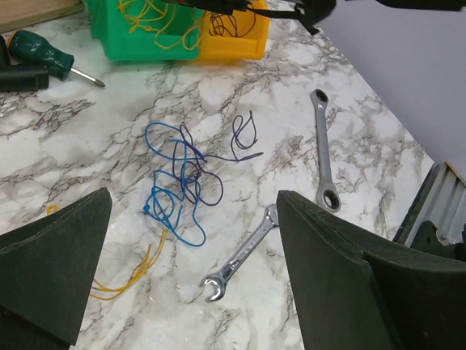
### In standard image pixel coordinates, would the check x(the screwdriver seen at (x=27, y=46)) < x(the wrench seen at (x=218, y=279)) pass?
Yes

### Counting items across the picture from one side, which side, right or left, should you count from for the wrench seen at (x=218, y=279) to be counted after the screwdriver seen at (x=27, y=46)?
Left

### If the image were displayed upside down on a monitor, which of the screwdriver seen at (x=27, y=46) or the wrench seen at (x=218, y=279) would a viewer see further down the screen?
The screwdriver

